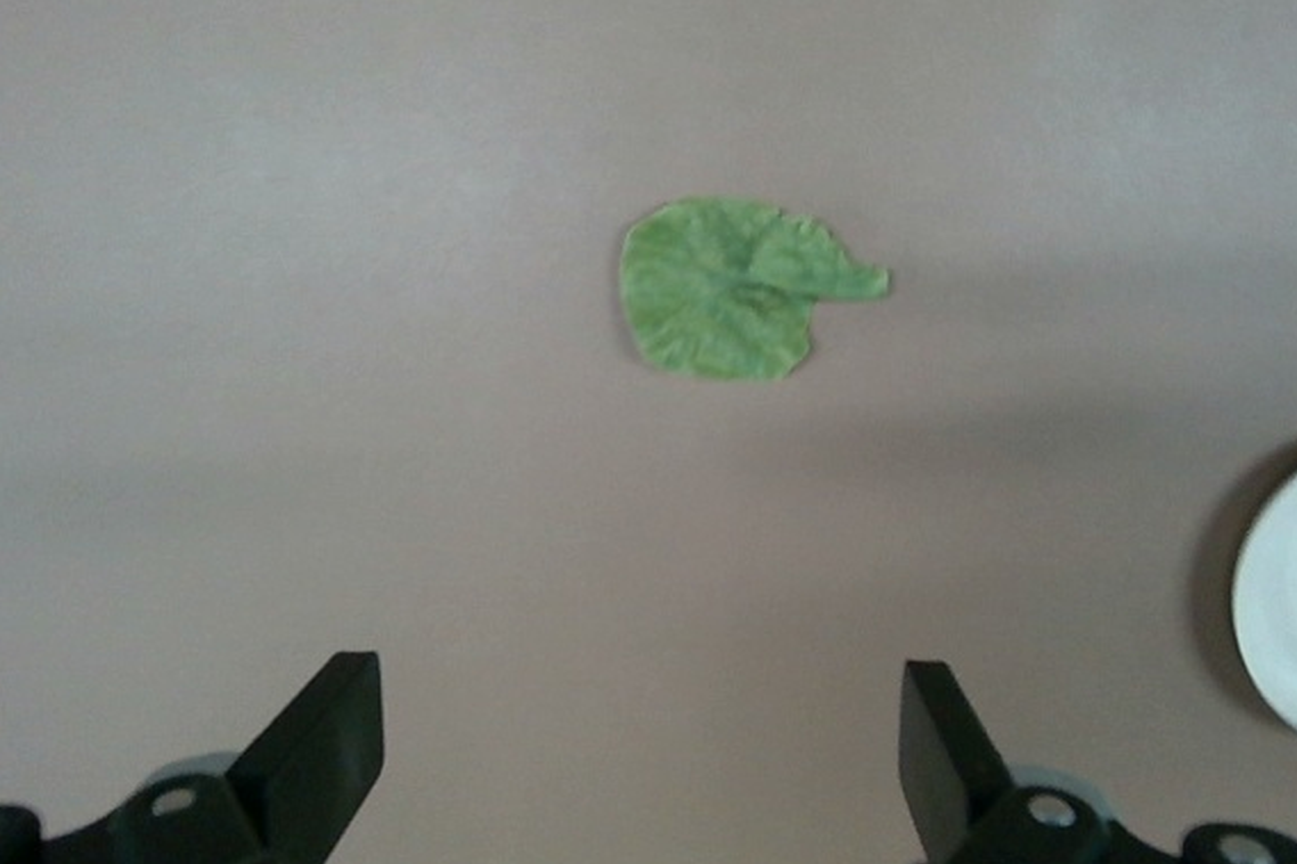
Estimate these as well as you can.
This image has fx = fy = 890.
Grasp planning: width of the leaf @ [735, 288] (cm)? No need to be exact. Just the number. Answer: 10
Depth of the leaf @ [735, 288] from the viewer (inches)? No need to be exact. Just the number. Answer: 19
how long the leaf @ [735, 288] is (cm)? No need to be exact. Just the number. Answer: 15
